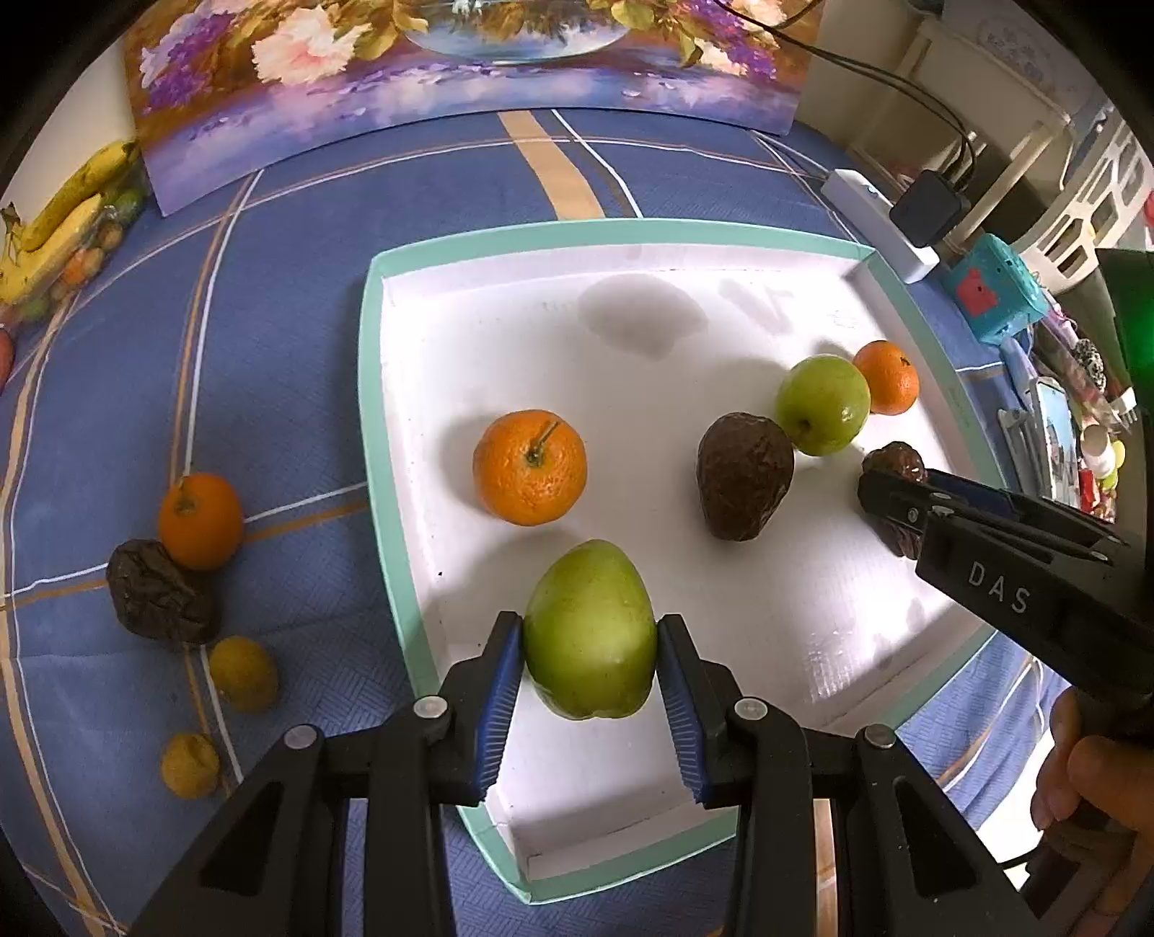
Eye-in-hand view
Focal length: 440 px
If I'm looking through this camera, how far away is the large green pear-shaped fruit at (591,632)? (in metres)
0.101 metres
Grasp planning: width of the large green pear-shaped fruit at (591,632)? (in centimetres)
3.4 centimetres
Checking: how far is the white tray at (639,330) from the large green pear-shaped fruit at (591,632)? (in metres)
0.134 metres
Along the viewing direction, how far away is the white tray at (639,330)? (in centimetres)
18.0 centimetres
